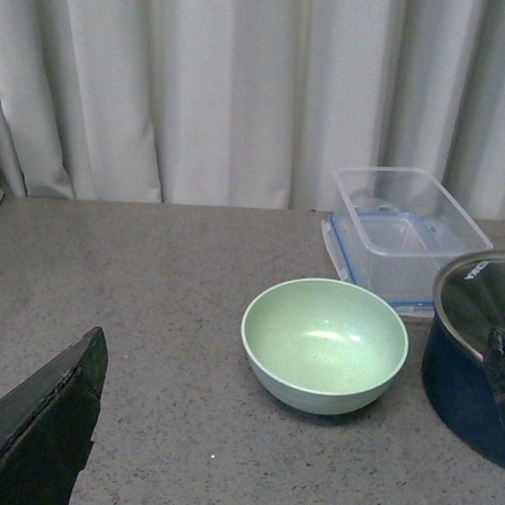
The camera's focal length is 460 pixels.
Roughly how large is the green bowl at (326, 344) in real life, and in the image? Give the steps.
Real size: about 13.0 cm
Edges: (244, 346), (407, 346)
Apparent size = 407 - 244 = 163 px
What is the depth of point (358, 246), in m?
0.502
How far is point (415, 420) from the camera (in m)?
0.368
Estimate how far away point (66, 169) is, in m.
0.704
